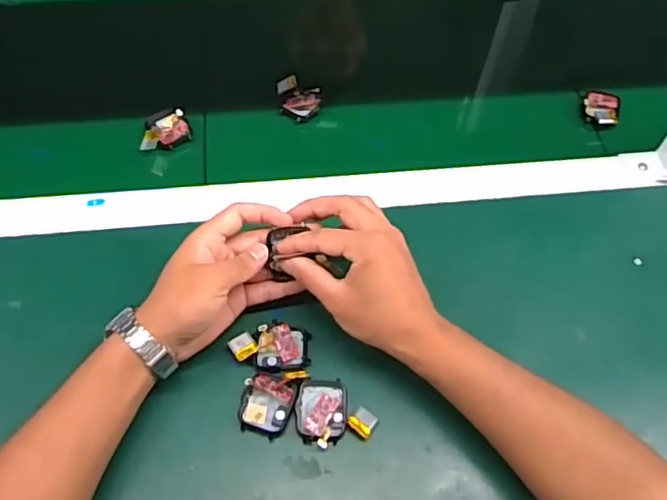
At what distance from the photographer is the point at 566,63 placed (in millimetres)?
1016

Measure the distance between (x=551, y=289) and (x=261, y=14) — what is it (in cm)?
93.5

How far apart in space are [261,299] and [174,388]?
9.5cm

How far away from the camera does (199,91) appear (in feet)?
4.169

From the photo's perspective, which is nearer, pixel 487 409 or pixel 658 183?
pixel 487 409

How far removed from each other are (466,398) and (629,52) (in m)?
0.761

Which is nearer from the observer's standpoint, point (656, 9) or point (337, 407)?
point (337, 407)

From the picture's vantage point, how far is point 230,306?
0.471 metres

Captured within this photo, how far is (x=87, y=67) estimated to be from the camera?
1.235 meters

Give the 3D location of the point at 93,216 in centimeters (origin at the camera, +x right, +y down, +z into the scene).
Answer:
(-22.0, -3.0, 54.0)

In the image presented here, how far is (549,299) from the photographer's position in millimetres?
519

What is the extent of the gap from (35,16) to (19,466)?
3.934 ft

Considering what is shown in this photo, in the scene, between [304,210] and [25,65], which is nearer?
[304,210]

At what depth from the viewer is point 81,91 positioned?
1235mm

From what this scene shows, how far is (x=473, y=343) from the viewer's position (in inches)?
16.52

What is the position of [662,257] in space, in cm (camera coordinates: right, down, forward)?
(29.5, 0.6, 52.8)

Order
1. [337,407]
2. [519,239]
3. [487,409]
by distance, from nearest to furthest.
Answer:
1. [487,409]
2. [337,407]
3. [519,239]

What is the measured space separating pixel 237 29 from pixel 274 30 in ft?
0.260

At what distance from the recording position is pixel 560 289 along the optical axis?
0.519 metres

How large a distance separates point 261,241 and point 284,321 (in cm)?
7.0

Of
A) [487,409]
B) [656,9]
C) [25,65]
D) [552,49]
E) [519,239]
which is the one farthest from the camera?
[25,65]

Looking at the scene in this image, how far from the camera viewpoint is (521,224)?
1.772ft

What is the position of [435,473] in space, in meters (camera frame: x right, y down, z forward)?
(0.075, 0.164, 0.432)
